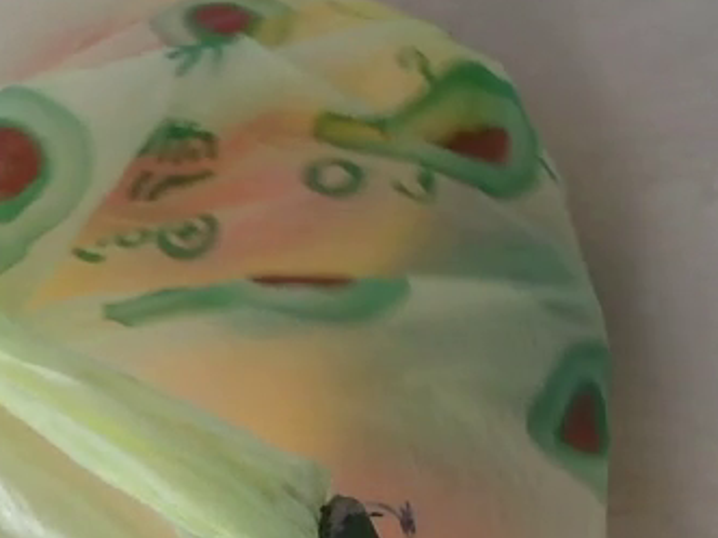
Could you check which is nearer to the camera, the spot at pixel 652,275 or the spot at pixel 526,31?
the spot at pixel 652,275
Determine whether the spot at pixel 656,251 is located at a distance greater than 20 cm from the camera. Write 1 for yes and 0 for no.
1
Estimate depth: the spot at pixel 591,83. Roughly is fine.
28 cm
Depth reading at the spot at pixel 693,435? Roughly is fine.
25 cm
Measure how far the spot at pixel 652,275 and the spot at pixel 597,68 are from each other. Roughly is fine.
7 cm
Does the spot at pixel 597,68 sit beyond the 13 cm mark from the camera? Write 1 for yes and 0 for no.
1
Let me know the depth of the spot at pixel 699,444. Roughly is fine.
25 cm
